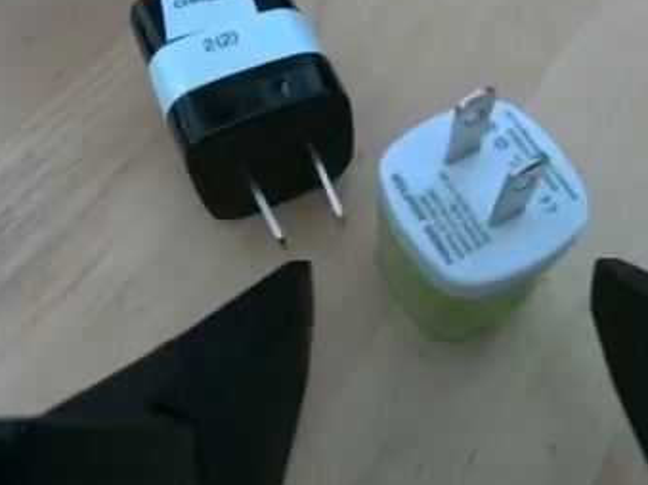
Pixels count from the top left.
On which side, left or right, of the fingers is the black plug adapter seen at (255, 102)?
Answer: Left
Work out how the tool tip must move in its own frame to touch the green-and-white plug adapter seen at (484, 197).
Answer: Right: 0.004 m, up: 0.019 m, back: 0.008 m
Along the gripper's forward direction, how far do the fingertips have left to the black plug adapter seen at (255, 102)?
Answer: Around 0.011 m
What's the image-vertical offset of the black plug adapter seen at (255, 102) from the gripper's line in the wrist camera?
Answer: Up: 0.030 m
